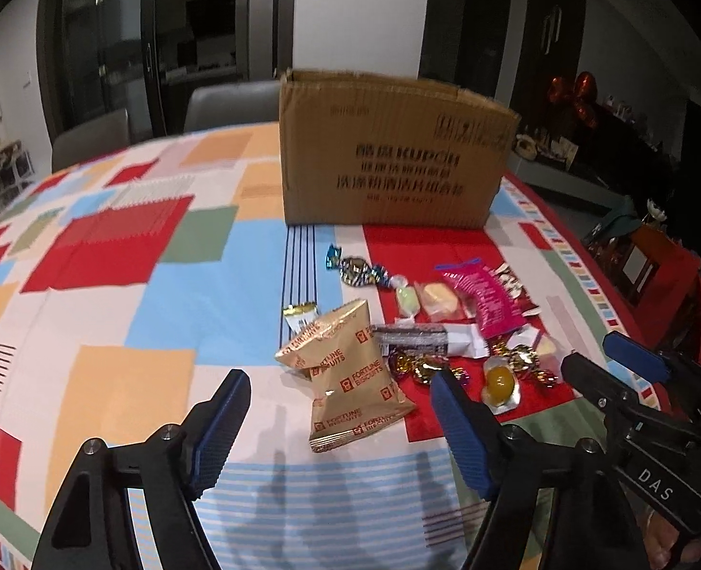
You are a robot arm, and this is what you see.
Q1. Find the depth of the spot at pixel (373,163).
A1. 10.1 inches

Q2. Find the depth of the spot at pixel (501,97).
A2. 76.8 inches

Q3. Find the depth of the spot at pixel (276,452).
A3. 5.9 inches

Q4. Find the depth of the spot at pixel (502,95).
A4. 75.7 inches

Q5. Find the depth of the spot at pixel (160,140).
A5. 22.2 inches

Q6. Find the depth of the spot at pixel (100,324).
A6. 7.6 inches

